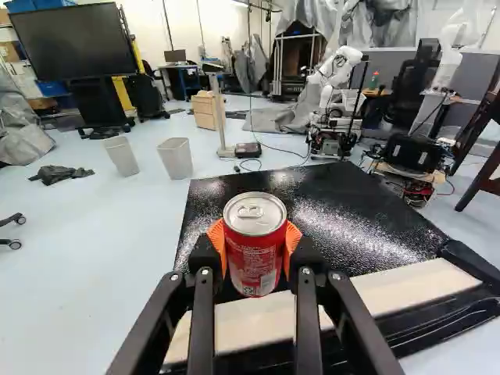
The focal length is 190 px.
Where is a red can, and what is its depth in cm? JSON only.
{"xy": [255, 253], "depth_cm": 15.9}
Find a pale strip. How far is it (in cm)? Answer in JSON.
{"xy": [399, 294], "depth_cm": 24.3}
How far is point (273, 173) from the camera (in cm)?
51.6
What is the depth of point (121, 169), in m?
2.11
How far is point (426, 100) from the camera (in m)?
1.34
